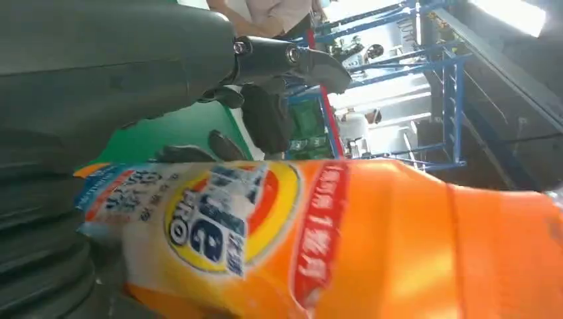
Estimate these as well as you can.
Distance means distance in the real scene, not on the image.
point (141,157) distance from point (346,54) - 3.14 m.
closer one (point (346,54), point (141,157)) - Point (141,157).
